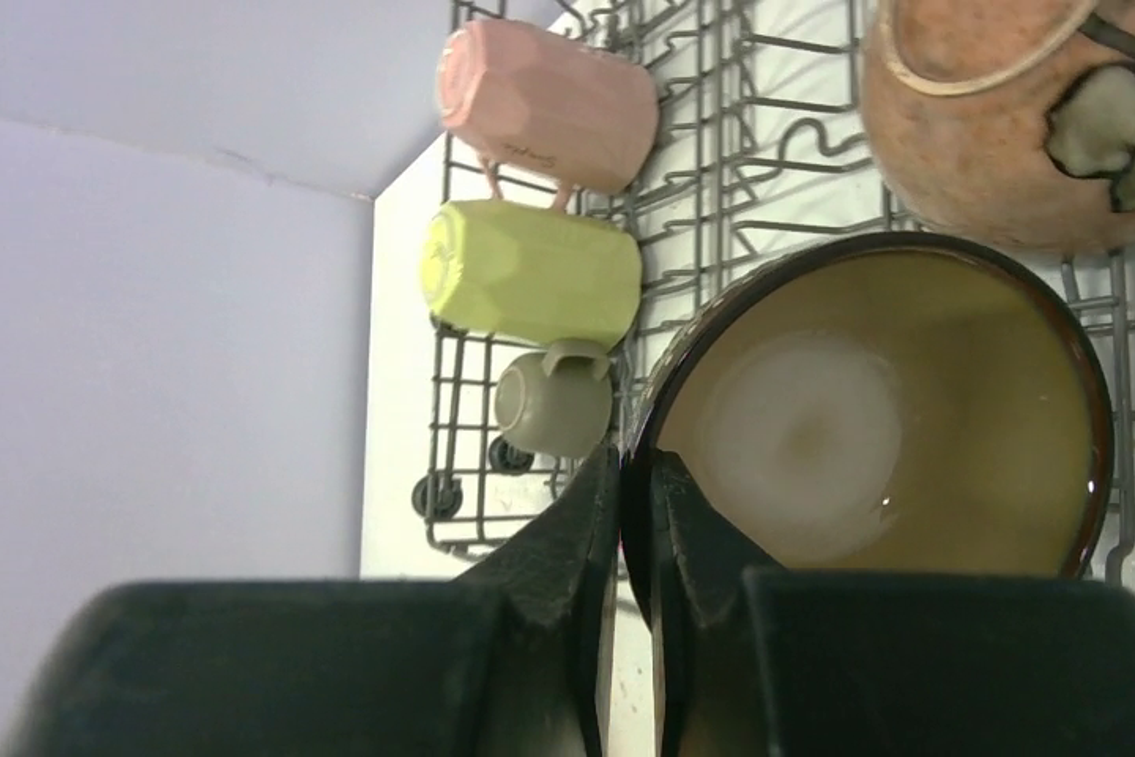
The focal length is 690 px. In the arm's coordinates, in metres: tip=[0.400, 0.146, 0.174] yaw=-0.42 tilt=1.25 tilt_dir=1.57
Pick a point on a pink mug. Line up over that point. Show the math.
Pink mug: pixel (547, 101)
Going straight down, the gripper lands at: (732, 465)
Error right in the image ≈ -0.181 m
Error up in the image ≈ 0.205 m
Image right, in the arm's axes = (cos(yaw), sin(yaw)) = (cos(-0.42), sin(-0.42)) = (0.913, -0.408)
Image up, in the arm's axes = (-sin(yaw), cos(yaw)) = (0.408, 0.913)
Move = error right × image right + error up × image up = -0.181 × (0.913, -0.408) + 0.205 × (0.408, 0.913) = (-0.082, 0.261) m
New position = tip + move = (0.400, 0.146) + (-0.082, 0.261) = (0.318, 0.407) m
Distance to move = √((-0.082)² + 0.261²) = 0.274 m
Lined up before moving (within 0.02 m)? 0.274 ≥ 0.02, so no
